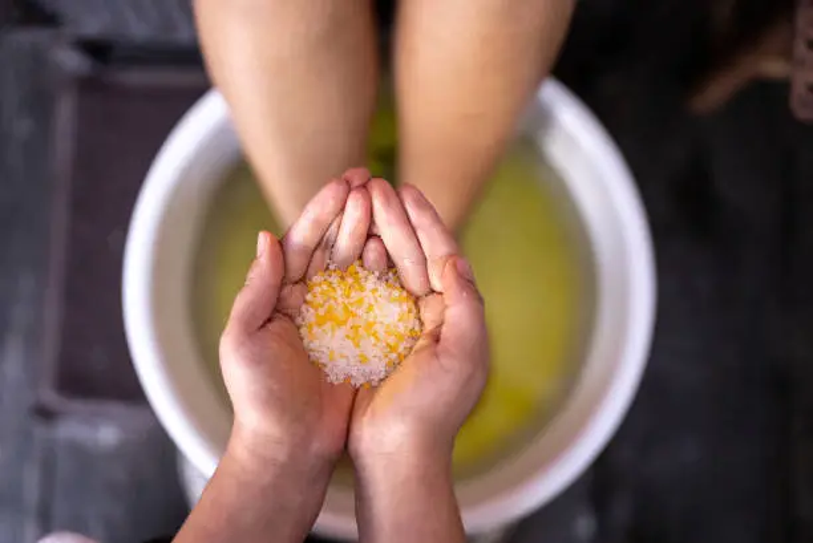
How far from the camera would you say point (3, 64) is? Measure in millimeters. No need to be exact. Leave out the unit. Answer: 953
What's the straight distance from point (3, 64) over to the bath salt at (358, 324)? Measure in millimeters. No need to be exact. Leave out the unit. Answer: 418
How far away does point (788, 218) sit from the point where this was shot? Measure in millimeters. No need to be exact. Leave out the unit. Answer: 951
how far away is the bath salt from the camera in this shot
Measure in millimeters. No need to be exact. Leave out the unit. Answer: 714
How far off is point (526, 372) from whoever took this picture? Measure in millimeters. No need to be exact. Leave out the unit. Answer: 842
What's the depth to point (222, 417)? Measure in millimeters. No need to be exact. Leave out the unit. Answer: 745
